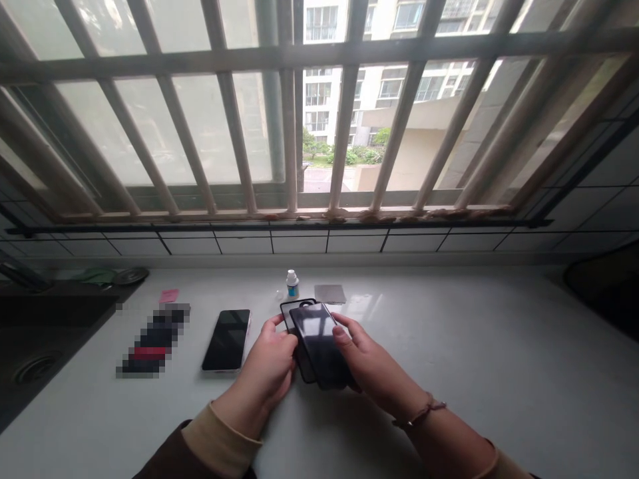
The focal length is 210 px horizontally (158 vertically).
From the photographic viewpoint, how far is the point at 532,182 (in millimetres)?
532

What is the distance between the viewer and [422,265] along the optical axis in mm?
665

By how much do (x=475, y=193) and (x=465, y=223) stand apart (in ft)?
0.318

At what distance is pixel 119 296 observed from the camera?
47.2 cm

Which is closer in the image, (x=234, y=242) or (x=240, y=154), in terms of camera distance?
(x=240, y=154)

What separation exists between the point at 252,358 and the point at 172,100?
1.915ft

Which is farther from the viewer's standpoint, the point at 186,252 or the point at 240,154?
the point at 186,252

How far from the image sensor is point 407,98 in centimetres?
39.0

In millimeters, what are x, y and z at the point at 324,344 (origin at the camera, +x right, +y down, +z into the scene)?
(7, 224, 346)

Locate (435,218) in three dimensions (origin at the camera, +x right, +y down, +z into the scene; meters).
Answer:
(0.274, -0.068, 0.569)

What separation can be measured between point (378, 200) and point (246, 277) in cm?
43.3

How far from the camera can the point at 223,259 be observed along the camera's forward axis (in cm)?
59.0

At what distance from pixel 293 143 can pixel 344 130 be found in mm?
98

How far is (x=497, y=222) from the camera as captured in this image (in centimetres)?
59.5

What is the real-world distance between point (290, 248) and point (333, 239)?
0.124 meters

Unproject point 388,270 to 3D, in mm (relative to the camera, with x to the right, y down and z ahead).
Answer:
(194, 119, 655)

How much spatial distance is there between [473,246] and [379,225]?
0.292 metres

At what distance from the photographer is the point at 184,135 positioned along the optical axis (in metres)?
0.377

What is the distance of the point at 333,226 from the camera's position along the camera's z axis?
1.803ft

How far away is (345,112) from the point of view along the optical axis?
0.393m
